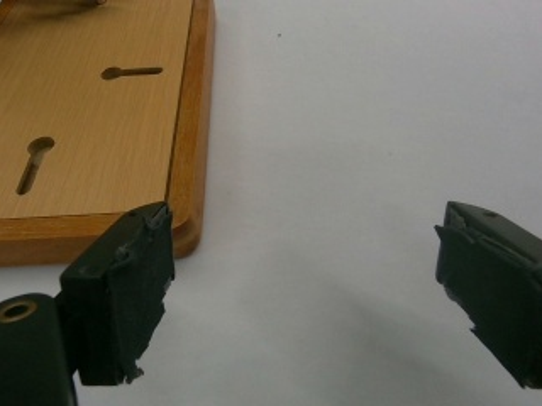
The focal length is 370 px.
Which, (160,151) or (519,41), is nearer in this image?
(160,151)

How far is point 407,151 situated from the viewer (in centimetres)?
16.5

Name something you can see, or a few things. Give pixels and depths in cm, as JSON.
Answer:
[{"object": "board", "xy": [75, 127], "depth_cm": 14.9}]

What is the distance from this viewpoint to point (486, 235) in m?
0.07

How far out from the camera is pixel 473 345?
11.7cm

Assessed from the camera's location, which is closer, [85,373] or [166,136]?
[85,373]

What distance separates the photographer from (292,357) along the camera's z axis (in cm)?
11.7

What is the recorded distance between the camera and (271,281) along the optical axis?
0.13 meters

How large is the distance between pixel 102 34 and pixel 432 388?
0.21 m

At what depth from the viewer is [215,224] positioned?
146mm

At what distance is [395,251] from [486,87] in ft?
0.38

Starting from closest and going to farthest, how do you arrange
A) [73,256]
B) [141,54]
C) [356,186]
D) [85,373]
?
[85,373]
[73,256]
[356,186]
[141,54]

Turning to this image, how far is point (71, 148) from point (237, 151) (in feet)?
0.22

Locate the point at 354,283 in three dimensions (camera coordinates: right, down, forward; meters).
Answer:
(0.030, 0.029, 0.131)

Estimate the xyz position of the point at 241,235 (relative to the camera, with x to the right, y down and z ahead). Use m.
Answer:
(-0.011, 0.013, 0.143)

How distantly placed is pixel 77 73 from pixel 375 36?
16.2 centimetres

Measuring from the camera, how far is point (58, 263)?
0.442 feet

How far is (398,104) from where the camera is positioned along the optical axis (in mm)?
182
